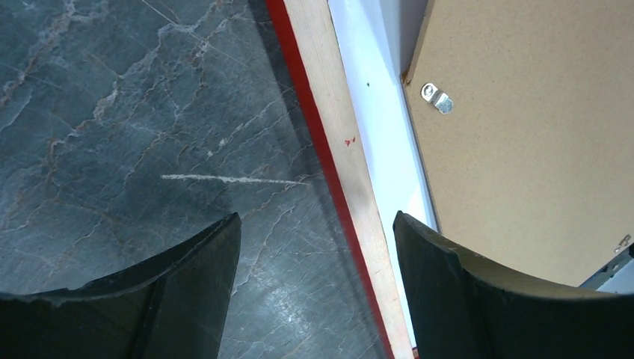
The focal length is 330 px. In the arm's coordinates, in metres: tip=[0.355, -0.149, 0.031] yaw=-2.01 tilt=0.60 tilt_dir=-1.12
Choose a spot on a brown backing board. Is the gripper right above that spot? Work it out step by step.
Brown backing board: at (527, 153)
Where the gripper would land: (300, 199)
Offset right in the picture ≈ 0.170 m
Offset up in the picture ≈ 0.003 m
Picture right, in the arm's axes = (cos(yaw), sin(yaw)) = (cos(-2.01), sin(-2.01)) = (-0.425, -0.905)
Picture up, in the arm's axes = (-sin(yaw), cos(yaw)) = (0.905, -0.425)
Move = offset right × picture right + offset up × picture up = 0.170 × (-0.425, -0.905) + 0.003 × (0.905, -0.425) = (-0.070, -0.155) m
Goal = tip + move = (0.355, -0.149) + (-0.070, -0.155) = (0.285, -0.304) m
Distance to move = √((-0.070)² + (-0.155)²) = 0.170 m
Lined up (within 0.02 m)? 0.170 ≥ 0.02, so no
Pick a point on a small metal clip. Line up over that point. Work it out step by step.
Small metal clip: at (434, 96)
Where the gripper would land: (300, 199)
Offset right in the picture ≈ 0.073 m
Offset up in the picture ≈ 0.050 m
Picture right, in the arm's axes = (cos(yaw), sin(yaw)) = (cos(-2.01), sin(-2.01)) = (-0.425, -0.905)
Picture up, in the arm's axes = (-sin(yaw), cos(yaw)) = (0.905, -0.425)
Move = offset right × picture right + offset up × picture up = 0.073 × (-0.425, -0.905) + 0.050 × (0.905, -0.425) = (0.014, -0.087) m
Goal = tip + move = (0.355, -0.149) + (0.014, -0.087) = (0.369, -0.236) m
Distance to move = √(0.014² + (-0.087)²) = 0.088 m
Already lined up (within 0.02 m)? 0.088 ≥ 0.02, so no
